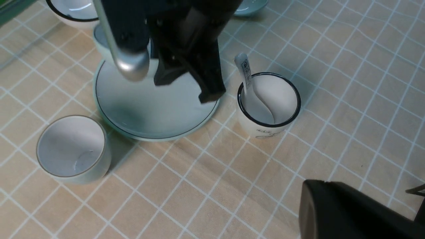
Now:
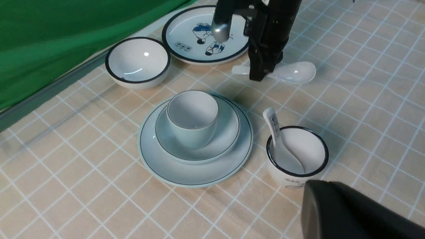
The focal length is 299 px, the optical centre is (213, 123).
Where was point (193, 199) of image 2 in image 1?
[160, 153]
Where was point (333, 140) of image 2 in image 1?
[303, 86]
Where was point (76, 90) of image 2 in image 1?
[13, 30]
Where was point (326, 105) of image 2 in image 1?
[297, 49]
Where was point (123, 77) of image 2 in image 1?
[68, 14]
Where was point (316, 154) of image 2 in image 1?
[288, 103]
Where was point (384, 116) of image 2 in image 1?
[354, 60]
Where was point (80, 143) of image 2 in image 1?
[24, 95]
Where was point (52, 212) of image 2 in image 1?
[1, 174]
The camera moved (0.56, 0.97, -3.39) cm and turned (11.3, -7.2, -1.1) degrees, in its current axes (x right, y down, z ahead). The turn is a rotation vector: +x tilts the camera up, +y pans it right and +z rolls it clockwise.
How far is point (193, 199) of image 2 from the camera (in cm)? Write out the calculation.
Same point in image 1: (160, 153)
Lens distortion: small
Without the rotation = (160, 153) rotated by (-11.3, 7.2, 1.1) degrees = (196, 213)
Parallax in y = 213 - 199 = 14 px
Pixels from centre = 213 - 123 = 90 px
Depth = (focal length * move down - pixels from centre * move ahead) / parallax = (299 * 0.97 - 90 * (-3.39)) / 14 = (290.03 - (-305.1)) / 14 = 595.13 / 14 = 42.5 cm
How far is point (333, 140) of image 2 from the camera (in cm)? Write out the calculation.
Same point in image 1: (303, 86)
Lens distortion: small
Without the rotation = (303, 86) rotated by (-11.3, 7.2, 1.1) degrees = (346, 147)
Parallax in x = 346 - 333 = 13 px
Pixels from centre = 346 - 213 = 133 px
Depth = (focal length * move right - pixels from centre * move ahead) / parallax = (299 * 0.56 - 133 * (-3.39)) / 13 = (167.44 - (-450.87)) / 13 = 618.31 / 13 = 47.6 cm
